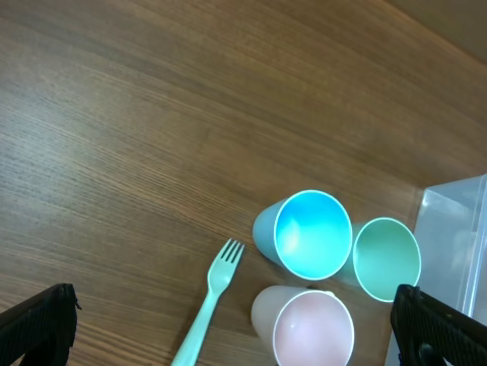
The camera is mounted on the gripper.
Check whether the pink cup at <301, 320> sits less than 0.09 meters away from the jaw tips. (Y/N) N
How far does the arm still need to advance before the fingertips are even with the blue cup at <301, 227> in meters? Digits only. 0.227
How far does the hand have to reach forward to get level with the green cup at <385, 264> in meters? Digits only. 0.194
Lateral offset, tool tip to the blue cup at <301, 227> in meters? right 0.071
Is the green cup at <385, 264> on the left or right of the gripper as seen in the photo? right
